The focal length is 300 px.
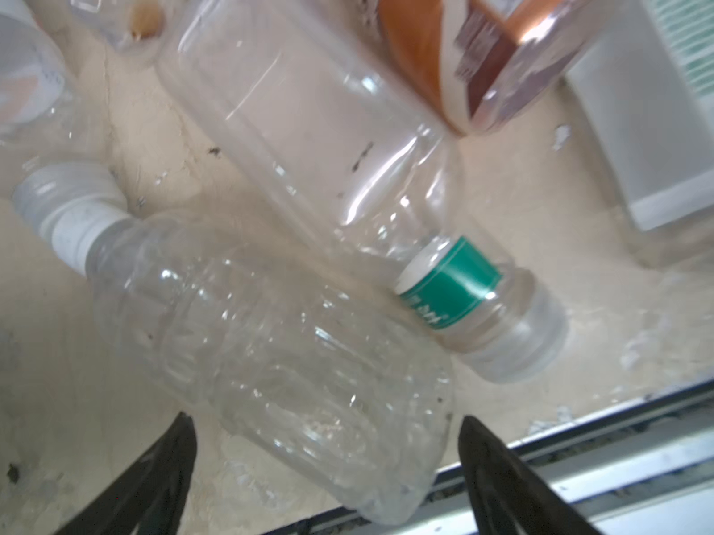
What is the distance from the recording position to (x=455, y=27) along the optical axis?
94 mm

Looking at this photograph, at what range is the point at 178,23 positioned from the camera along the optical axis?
8.8 centimetres

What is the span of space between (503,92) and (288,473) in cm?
17.7

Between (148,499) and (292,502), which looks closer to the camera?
(148,499)

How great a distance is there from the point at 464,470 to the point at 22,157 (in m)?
0.207

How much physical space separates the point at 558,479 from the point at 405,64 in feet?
0.583

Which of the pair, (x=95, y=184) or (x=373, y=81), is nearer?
(x=373, y=81)

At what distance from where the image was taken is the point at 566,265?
0.473ft

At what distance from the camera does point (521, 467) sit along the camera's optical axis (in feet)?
0.250

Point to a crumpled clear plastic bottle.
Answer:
(276, 351)

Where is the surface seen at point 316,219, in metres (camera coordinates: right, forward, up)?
(-0.014, 0.095, 0.015)

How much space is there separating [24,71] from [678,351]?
0.308m

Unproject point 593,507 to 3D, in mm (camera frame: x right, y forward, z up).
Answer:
(102, 145, -97)

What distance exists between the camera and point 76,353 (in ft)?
0.511

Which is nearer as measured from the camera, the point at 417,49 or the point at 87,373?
the point at 417,49

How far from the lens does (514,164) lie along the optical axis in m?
0.146

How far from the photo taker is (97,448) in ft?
0.507

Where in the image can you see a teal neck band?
(454, 284)

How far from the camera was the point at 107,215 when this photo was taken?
11.1 centimetres
